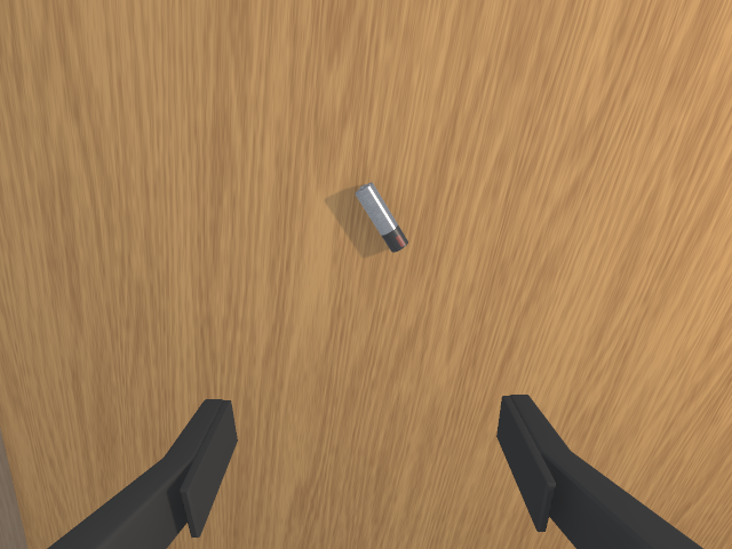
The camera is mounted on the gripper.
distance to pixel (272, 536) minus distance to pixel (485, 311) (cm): 9
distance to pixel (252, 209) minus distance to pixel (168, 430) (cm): -7
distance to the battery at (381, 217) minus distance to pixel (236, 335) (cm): -5
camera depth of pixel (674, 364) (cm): 34
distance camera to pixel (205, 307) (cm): 31
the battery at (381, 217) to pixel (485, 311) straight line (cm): 12
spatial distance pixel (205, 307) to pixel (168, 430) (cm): 13
